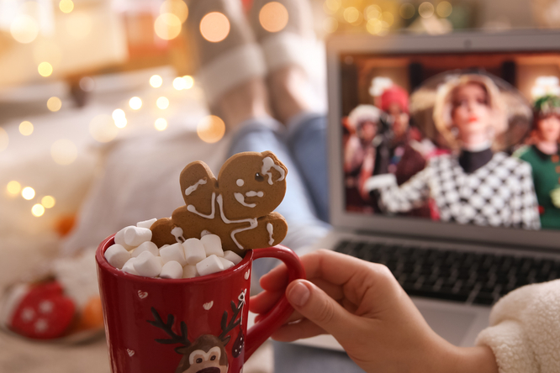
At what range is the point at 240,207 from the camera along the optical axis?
38cm

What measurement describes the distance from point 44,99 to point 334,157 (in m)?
2.43

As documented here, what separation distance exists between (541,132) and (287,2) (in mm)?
1091

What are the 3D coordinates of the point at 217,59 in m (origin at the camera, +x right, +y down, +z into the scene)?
(-0.16, -0.33, 1.57)

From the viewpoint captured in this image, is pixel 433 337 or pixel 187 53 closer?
pixel 433 337

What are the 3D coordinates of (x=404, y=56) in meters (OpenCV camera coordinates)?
(0.17, -0.18, 0.84)

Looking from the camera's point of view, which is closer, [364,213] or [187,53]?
[364,213]

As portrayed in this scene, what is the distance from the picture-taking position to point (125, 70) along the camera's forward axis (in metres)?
3.34

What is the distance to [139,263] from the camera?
354 mm

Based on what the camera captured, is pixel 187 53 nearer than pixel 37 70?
Yes

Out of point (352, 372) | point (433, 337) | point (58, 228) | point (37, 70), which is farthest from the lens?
point (37, 70)

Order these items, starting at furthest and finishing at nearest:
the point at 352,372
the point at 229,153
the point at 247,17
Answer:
the point at 247,17, the point at 229,153, the point at 352,372

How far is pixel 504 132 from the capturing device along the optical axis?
0.79 metres

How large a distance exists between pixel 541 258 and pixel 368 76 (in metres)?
0.34

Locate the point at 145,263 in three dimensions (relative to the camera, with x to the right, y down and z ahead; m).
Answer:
(-0.08, 0.04, 0.35)

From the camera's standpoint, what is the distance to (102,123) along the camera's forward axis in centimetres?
248

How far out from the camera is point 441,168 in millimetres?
841

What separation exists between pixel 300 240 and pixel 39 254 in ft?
2.43

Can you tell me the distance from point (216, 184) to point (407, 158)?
1.71 ft

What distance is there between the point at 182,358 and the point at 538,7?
2282 millimetres

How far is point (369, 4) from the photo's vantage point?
319 centimetres

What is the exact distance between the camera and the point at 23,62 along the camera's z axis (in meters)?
2.36

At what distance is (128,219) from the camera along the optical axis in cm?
124
